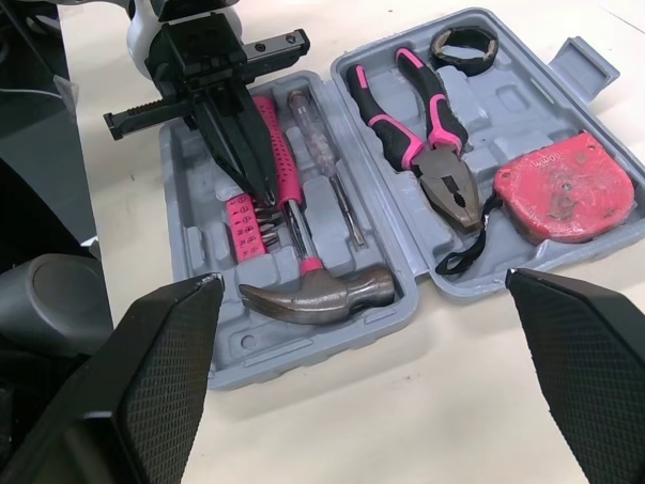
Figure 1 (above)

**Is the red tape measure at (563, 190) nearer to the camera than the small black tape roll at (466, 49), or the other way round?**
the red tape measure

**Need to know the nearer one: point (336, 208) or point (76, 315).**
point (336, 208)

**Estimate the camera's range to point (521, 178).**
21.5 centimeters

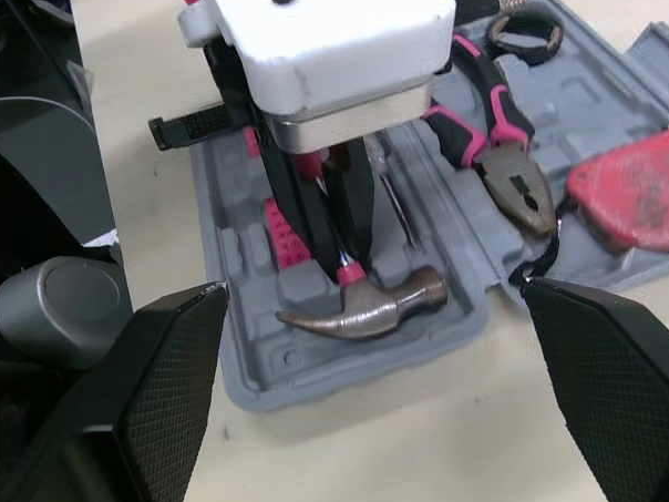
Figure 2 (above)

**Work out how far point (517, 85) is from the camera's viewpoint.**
24.4 centimeters

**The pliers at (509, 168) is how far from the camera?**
21.4 centimeters

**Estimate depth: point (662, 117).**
21.2 centimeters

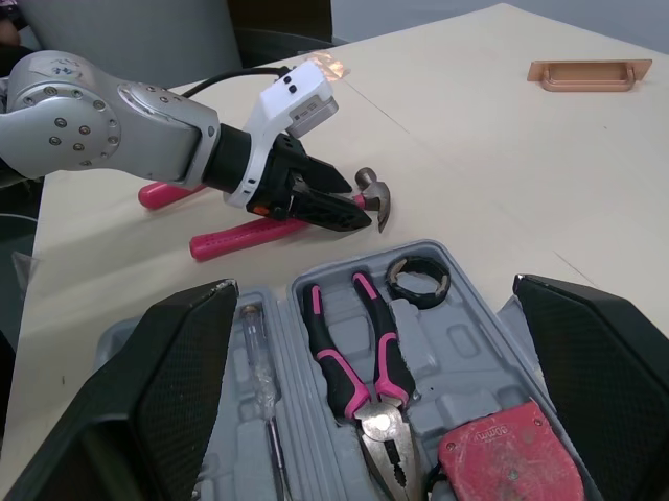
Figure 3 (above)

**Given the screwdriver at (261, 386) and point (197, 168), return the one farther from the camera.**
point (197, 168)

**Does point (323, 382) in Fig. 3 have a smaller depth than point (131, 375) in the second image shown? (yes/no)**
no

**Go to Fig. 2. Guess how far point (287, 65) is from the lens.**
8.6 centimeters

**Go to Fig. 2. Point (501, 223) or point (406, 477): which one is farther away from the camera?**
point (501, 223)

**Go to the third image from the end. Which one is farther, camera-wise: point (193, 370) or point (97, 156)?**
point (97, 156)

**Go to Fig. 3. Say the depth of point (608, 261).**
29.5 centimeters

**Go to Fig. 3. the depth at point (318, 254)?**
32.8 centimeters

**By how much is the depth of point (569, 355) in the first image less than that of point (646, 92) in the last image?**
40.3 centimeters

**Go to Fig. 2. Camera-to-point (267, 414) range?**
18.7 centimeters

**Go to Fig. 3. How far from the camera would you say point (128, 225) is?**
38.5 centimeters

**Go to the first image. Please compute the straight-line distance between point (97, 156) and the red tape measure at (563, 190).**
31.8 centimeters

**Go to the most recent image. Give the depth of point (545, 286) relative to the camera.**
8.7 centimeters

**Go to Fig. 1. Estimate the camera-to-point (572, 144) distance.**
21.8 centimeters

